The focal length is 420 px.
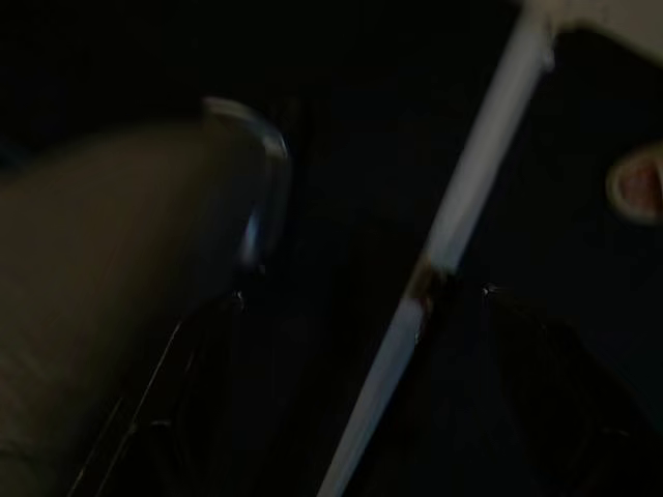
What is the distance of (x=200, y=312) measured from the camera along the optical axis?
90 mm

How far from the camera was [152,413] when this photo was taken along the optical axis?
0.220 ft

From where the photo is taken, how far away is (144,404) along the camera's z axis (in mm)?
69

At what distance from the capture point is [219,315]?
0.091 metres

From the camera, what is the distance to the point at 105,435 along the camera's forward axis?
0.068 meters

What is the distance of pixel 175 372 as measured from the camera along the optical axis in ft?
0.246

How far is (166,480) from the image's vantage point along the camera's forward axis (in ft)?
0.228

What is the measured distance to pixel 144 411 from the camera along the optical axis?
6.7cm
